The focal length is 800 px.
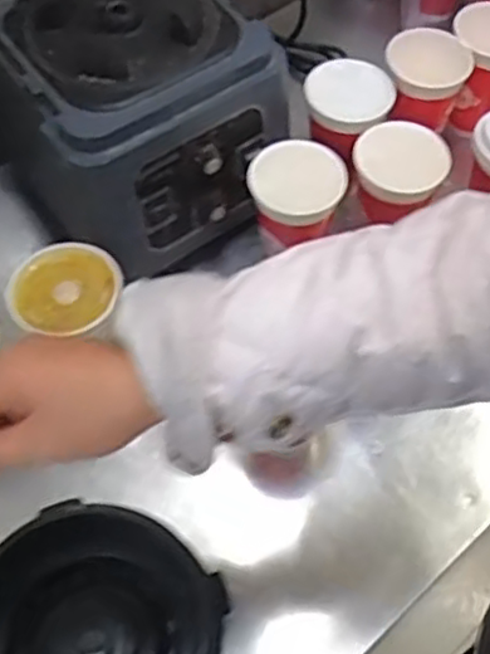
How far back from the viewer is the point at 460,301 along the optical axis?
0.36 meters

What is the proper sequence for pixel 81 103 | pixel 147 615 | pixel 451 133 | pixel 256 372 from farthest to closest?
pixel 451 133 → pixel 81 103 → pixel 147 615 → pixel 256 372

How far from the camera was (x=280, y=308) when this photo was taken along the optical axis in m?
0.37

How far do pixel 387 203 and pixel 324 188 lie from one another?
6.5 cm

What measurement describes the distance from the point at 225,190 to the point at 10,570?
0.36m

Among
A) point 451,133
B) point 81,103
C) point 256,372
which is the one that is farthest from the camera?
point 451,133

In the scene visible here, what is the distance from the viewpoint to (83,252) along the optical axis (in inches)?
26.17

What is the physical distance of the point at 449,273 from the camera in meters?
0.36

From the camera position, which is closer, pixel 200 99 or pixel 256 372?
pixel 256 372

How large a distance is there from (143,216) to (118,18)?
17.0cm

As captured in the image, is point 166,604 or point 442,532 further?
point 442,532

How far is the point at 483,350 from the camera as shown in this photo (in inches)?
14.24

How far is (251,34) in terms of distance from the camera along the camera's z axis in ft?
2.25

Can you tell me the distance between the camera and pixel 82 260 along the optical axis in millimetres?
662

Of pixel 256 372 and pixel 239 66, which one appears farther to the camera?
pixel 239 66

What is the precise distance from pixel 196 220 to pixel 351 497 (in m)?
0.28

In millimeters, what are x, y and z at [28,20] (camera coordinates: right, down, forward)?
(-173, -245, 639)

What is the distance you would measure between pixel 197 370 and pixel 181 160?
36.3cm

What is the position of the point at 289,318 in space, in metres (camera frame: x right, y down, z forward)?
(0.021, -0.004, 0.366)

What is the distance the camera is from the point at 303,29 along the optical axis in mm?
973

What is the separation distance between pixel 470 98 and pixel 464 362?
22.31 inches

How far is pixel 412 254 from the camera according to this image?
1.215 feet

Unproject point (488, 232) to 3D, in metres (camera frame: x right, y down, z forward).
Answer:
(0.112, -0.044, 0.362)
